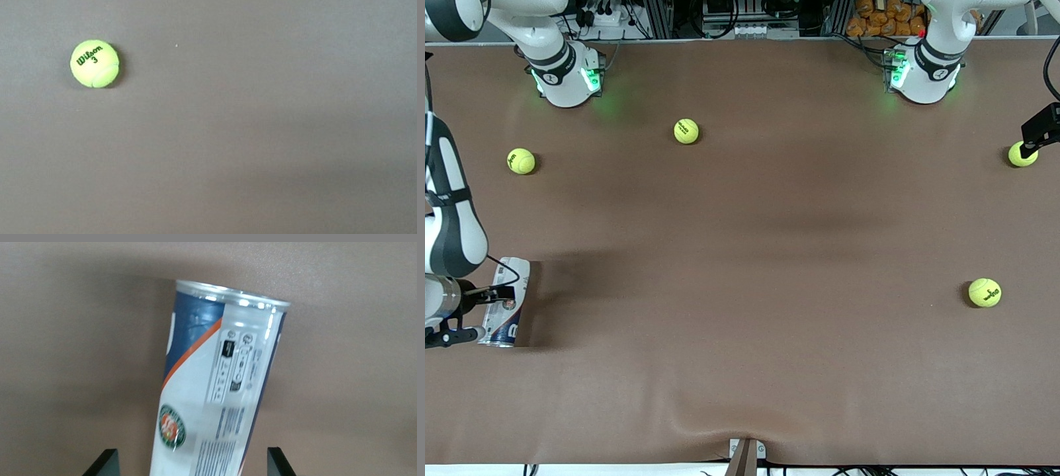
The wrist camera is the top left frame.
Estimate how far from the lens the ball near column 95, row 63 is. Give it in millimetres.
550 mm.
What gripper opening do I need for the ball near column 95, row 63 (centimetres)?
7.0 cm.
